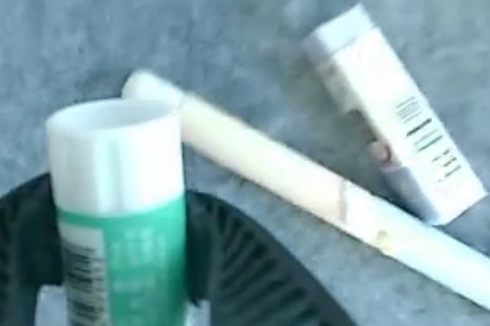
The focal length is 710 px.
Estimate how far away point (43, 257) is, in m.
0.11
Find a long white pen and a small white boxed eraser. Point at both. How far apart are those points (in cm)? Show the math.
Long white pen: pixel (363, 216), depth ≈ 18.3 cm
Small white boxed eraser: pixel (394, 115), depth ≈ 18.3 cm
Difference in the image plane ≈ 2.7 cm
Depth difference = 18.3 - 18.3 = 0.0 cm
Total distance = √(difference in the image plane² + depth difference²) = √(2.7² + 0.0²) = 2.7 cm
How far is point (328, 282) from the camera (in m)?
0.19
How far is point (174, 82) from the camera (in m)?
0.20
